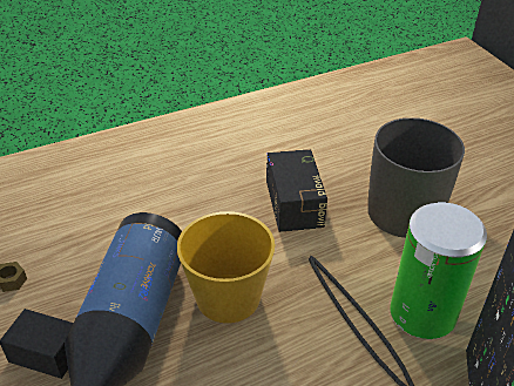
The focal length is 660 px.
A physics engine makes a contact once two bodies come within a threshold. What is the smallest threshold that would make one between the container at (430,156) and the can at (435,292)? 6.9 cm
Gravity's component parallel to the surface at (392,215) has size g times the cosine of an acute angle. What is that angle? 4 deg
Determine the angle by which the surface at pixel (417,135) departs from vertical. 1 deg
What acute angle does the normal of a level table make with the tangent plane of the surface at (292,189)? 90 deg
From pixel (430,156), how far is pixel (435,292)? 22.0 cm
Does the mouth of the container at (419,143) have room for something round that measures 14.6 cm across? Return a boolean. False
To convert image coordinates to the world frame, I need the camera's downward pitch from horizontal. 41 deg
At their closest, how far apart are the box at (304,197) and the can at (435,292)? 11.7 cm
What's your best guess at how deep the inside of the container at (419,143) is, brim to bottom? 9.2 cm
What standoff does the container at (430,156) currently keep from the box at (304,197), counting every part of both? 5.1 cm
